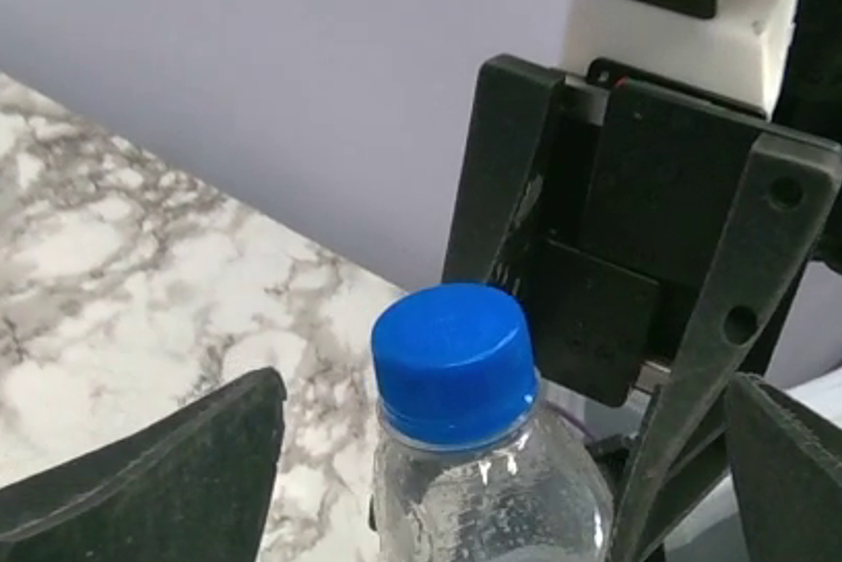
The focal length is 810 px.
the bottle z distance from camera (centimetres): 15.1
